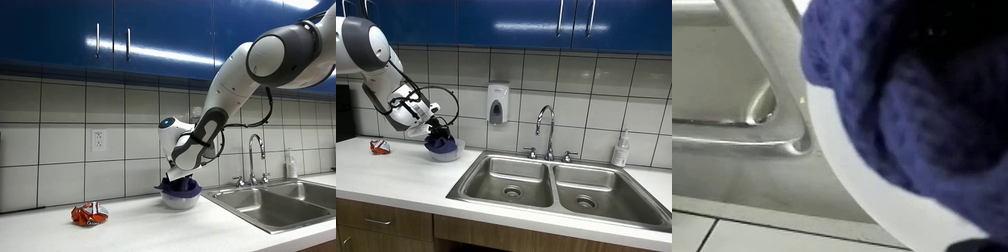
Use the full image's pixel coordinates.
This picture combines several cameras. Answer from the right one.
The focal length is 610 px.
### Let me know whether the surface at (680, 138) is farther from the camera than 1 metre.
no

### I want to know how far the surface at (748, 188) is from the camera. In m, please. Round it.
roughly 0.46 metres

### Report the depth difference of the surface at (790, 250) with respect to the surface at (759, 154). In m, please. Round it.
roughly 0.09 metres

